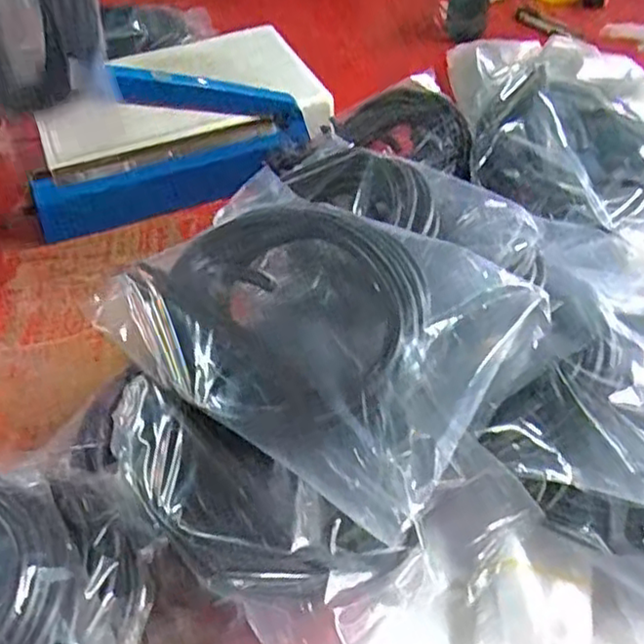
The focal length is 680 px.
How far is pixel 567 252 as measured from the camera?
2.110 ft

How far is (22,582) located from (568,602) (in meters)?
0.43

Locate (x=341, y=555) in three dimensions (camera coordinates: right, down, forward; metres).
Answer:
(0.014, 0.174, 0.506)

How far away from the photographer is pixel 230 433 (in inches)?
21.72

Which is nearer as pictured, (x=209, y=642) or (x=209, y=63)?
(x=209, y=642)

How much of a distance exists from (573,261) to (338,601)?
0.38 metres

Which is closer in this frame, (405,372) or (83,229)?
(405,372)

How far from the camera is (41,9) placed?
730 mm

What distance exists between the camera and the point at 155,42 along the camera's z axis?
4.113ft

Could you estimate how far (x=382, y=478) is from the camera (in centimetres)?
53.6

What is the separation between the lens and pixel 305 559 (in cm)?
50.4

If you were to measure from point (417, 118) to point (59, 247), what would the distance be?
0.53 m

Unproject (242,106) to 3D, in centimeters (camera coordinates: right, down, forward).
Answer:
(-11.6, -31.4, 99.2)

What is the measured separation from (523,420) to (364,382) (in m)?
0.14

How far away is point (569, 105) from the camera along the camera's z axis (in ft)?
2.75

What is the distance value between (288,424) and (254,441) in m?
0.03

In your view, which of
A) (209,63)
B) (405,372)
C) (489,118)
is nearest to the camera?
(405,372)

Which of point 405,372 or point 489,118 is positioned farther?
point 489,118

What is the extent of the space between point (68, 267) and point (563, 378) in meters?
0.67

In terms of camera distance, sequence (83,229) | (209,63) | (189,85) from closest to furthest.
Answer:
1. (189,85)
2. (83,229)
3. (209,63)

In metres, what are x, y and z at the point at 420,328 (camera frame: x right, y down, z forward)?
(0.079, 0.005, 0.549)

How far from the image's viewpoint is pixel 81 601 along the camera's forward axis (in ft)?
1.62

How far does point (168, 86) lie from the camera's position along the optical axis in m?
0.90
